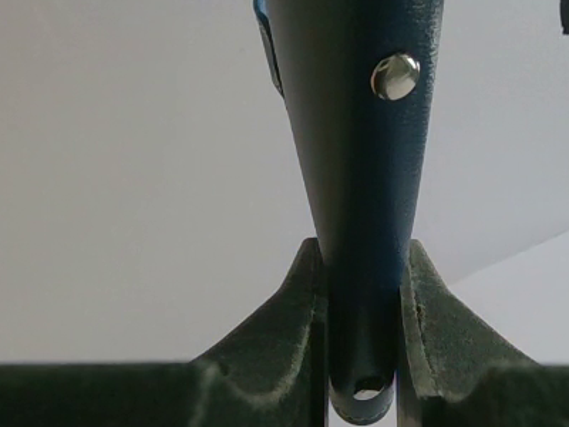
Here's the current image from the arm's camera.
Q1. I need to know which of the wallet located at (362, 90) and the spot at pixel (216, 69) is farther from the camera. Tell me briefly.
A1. The spot at pixel (216, 69), it's more distant.

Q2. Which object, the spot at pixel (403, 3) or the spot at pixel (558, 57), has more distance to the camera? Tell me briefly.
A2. That would be the spot at pixel (558, 57).

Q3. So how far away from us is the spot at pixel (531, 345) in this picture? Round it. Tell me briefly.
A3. 76 cm from the camera.

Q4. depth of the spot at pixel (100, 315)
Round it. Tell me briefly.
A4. 78 cm.

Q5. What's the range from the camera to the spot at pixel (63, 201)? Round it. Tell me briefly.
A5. Maybe 69 cm.

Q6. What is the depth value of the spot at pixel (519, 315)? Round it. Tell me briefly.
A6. Somewhere near 80 cm.

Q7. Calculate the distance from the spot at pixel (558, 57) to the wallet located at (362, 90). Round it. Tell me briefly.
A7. It's about 74 cm.

